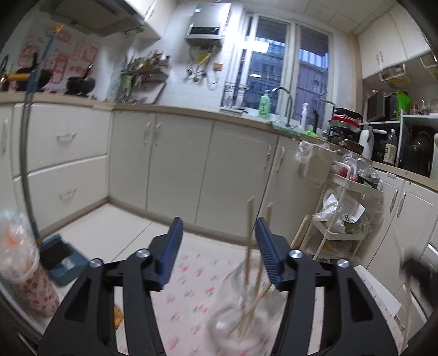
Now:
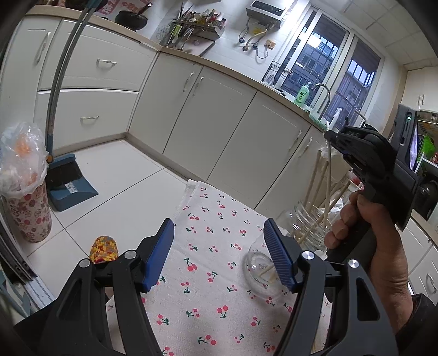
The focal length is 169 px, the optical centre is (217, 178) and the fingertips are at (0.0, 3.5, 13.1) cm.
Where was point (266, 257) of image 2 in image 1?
[237, 310]
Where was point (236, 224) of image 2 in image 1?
[201, 284]
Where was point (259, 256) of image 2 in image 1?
[228, 312]
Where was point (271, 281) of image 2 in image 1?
[246, 334]
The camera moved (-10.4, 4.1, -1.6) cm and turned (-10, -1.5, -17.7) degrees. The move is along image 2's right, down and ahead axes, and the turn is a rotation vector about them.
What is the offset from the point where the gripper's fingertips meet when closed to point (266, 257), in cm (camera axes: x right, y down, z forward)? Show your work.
In image 1: (237, 310)
Lens distortion: too large to triangulate
Estimated depth: about 25.3 cm
Right of the camera: about 8.1 cm
Down from the camera: about 13.2 cm
From the fingertips = (right, down, depth) - fingertips = (8.1, 13.2, 25.3) - (0.0, 3.5, 13.1) = (8.1, 9.7, 12.2) cm
Between the fingers? no
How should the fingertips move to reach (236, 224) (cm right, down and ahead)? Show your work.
In image 1: (201, 284)
Lens distortion: too large to triangulate
Estimated depth: about 30.1 cm
Right of the camera: about 3.4 cm
Down from the camera: about 8.4 cm
From the fingertips = (right, down, depth) - fingertips = (3.4, 8.4, 30.1) - (0.0, 3.5, 13.1) = (3.4, 4.9, 17.0) cm
Between the fingers? no
